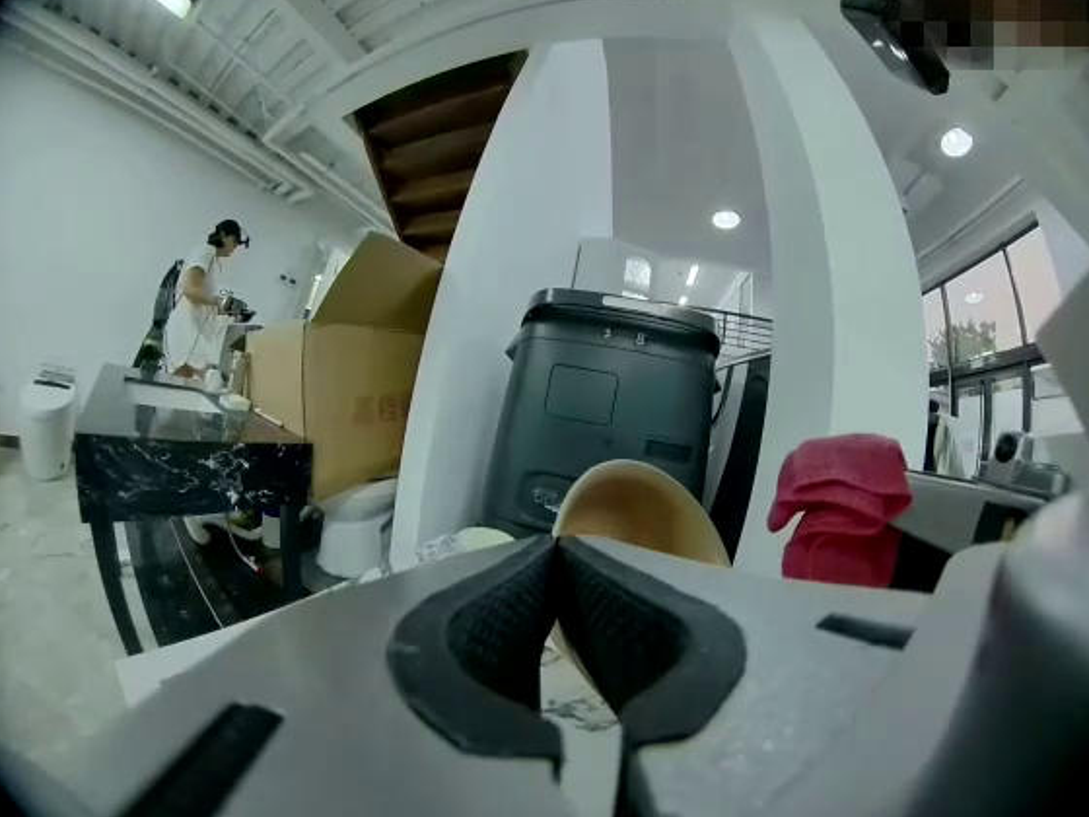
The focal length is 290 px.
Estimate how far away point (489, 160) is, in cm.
82.5
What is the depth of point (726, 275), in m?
3.684
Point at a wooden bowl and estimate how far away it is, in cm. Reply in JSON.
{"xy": [648, 504], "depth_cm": 14.5}
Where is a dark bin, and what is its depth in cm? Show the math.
Position in the image: (601, 384)
Opposite edges: (503, 407), (708, 429)
Size in pixels = √((708 − 503)² + (429 − 407)²) = 206 px
Actual size ≈ 51.4 cm
Depth = focal length × actual size / size in pixels = 290 × 51.4 / 206 = 72.4 cm
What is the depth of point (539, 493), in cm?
66.6
